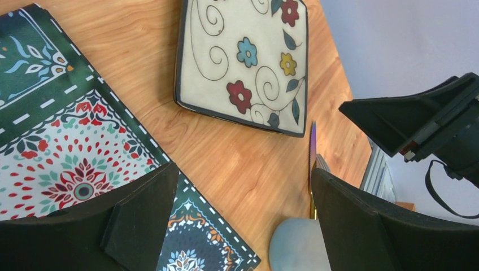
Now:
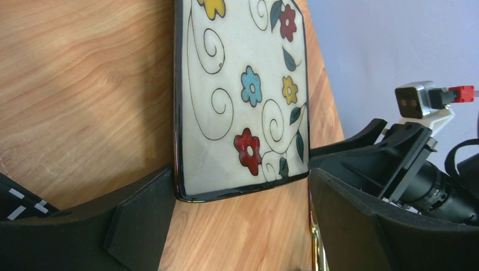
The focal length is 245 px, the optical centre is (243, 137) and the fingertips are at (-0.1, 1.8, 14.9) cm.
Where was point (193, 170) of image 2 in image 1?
[188, 89]
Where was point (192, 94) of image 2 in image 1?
[193, 44]
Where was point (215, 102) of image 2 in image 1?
[212, 54]
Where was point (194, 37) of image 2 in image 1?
[197, 8]
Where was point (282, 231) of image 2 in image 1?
[275, 177]
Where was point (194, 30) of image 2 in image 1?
[198, 4]
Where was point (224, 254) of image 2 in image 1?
[215, 167]
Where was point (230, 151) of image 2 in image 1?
[222, 90]
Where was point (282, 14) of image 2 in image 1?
[284, 4]
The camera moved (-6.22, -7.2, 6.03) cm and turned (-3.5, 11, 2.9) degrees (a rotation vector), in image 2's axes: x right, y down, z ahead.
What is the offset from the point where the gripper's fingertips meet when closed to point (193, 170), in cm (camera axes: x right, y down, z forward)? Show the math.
In image 1: (188, 89)
Lens distortion: small
With the camera's turn undone = (188, 89) rotated by (3.5, -11, -2.9) degrees = (131, 74)
Parallax in y = 74 - 170 = -96 px
Pixels from centre = 74 - 137 = -63 px
Depth = (focal length * move down - pixels from centre * move ahead) / parallax = (245 * (-7.2) - (-63) * 6.03) / (-96) = (-1764 - (-379.89)) / (-96) = -1384.11 / (-96) = 14.4 cm
Right of the camera = (x - centre x) * depth / focal length = (193 - 243) * 14.4 / 245 = -2.9 cm
Down from the camera = (y - centre y) * depth / focal length = (170 - 137) * 14.4 / 245 = 1.9 cm
Offset = (right, down, depth) - fingertips = (-2.9, 1.9, 14.4) - (-0.1, 1.8, 14.9) = (-2.8, 0.1, -0.5) cm
Between the fingers? maybe
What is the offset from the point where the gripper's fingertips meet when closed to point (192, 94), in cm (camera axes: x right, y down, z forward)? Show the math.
In image 1: (193, 44)
Lens distortion: small
With the camera's turn undone = (193, 44) rotated by (3.5, -11, -2.9) degrees = (134, 24)
Parallax in y = 24 - 94 = -70 px
Pixels from centre = 24 - 137 = -113 px
Depth = (focal length * move down - pixels from centre * move ahead) / parallax = (245 * (-7.2) - (-113) * 6.03) / (-70) = (-1764 - (-681.39)) / (-70) = -1082.61 / (-70) = 15.5 cm
Right of the camera = (x - centre x) * depth / focal length = (192 - 243) * 15.5 / 245 = -3.2 cm
Down from the camera = (y - centre y) * depth / focal length = (94 - 137) * 15.5 / 245 = -2.7 cm
Offset = (right, down, depth) - fingertips = (-3.2, -2.7, 15.5) - (-0.1, 1.8, 14.9) = (-3.1, -4.5, 0.6) cm
Between the fingers? no
